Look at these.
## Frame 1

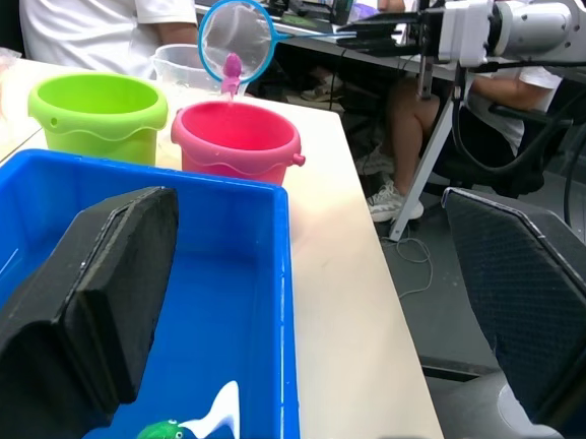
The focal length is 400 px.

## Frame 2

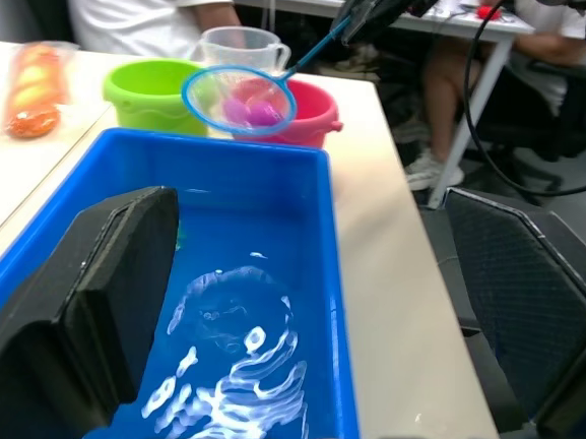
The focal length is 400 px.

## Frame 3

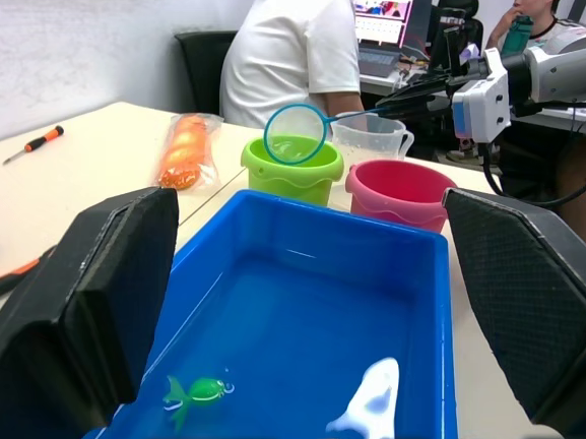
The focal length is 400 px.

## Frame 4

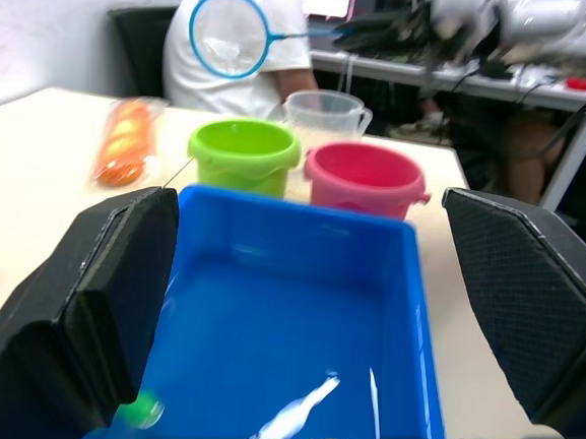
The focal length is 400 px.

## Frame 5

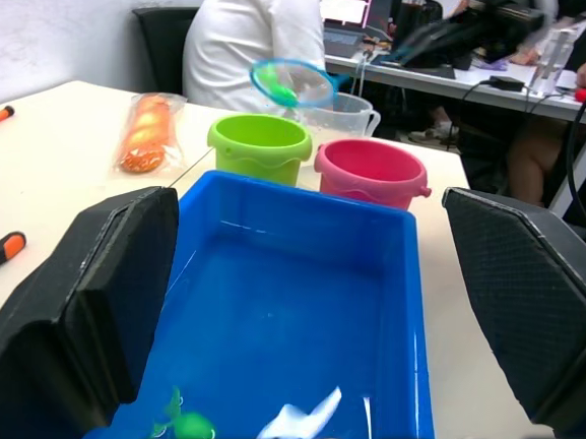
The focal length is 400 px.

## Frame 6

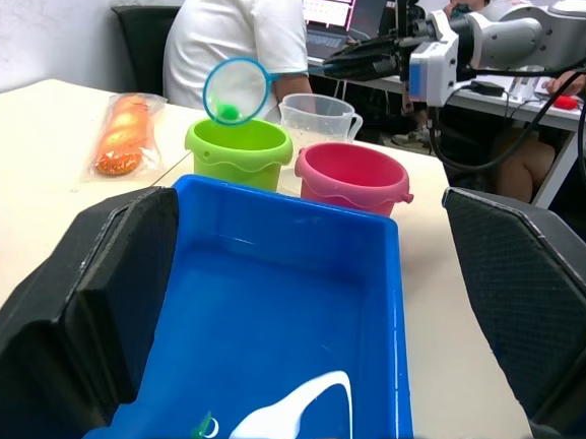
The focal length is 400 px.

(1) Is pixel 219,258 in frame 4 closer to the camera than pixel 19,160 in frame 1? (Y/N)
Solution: N
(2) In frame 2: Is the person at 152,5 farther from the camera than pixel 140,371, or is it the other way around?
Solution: the person at 152,5
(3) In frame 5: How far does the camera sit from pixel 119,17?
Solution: 0.870m
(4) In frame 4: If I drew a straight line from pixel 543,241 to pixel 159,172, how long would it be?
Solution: 0.497m
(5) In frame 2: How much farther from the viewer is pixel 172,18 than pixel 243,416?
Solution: 0.676m
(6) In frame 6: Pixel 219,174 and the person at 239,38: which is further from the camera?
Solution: the person at 239,38
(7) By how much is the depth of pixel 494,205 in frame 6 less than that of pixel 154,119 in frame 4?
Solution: 0.554m
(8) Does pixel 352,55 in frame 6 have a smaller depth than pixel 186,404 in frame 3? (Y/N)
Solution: N
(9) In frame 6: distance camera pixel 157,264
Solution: 0.081m
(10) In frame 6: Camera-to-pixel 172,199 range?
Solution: 0.092m
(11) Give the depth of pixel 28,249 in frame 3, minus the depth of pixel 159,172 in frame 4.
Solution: -0.117m
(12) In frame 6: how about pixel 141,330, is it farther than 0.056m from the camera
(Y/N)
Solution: Y
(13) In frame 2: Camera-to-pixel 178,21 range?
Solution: 0.920m
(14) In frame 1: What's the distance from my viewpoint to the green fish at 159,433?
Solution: 0.208m
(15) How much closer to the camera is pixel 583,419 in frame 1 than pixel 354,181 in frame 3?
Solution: 0.328m
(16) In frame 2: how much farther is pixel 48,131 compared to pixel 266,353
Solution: 0.202m
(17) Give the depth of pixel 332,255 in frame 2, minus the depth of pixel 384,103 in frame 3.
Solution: -0.205m
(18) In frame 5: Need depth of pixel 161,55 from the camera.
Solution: 0.960m
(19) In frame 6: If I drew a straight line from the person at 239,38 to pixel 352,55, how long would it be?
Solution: 0.617m
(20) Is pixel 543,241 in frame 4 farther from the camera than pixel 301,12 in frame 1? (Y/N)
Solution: N
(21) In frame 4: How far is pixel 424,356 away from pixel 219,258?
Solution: 0.201m
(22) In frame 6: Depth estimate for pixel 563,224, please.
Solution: 0.070m
